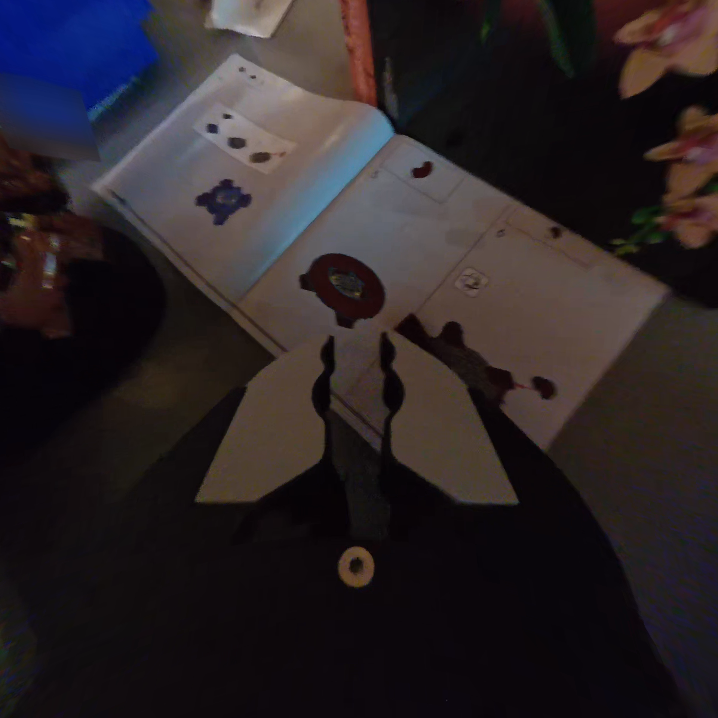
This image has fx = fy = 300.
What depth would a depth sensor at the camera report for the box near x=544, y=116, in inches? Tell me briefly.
Approximately 5.6in.
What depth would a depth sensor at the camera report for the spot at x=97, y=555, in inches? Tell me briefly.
Approximately 6.8in.
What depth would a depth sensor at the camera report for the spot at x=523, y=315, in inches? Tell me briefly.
Approximately 6.7in.
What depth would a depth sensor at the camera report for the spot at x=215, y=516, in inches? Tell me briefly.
Approximately 2.4in.
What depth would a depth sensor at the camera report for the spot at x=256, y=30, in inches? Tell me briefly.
Approximately 10.9in.
